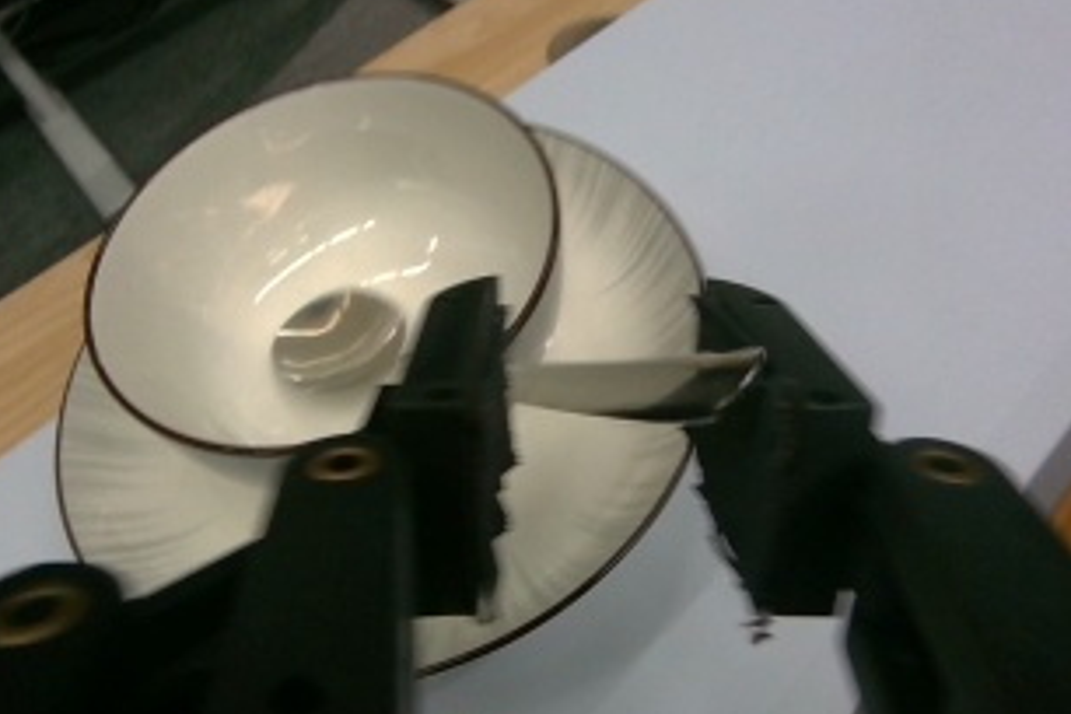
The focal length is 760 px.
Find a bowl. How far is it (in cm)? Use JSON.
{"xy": [372, 187], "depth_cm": 22.0}
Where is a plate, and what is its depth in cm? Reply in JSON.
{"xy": [166, 502], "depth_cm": 20.5}
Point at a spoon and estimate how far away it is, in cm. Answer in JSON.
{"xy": [341, 341], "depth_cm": 21.8}
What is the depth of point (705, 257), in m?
0.251
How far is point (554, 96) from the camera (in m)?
0.308
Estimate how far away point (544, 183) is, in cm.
17.9
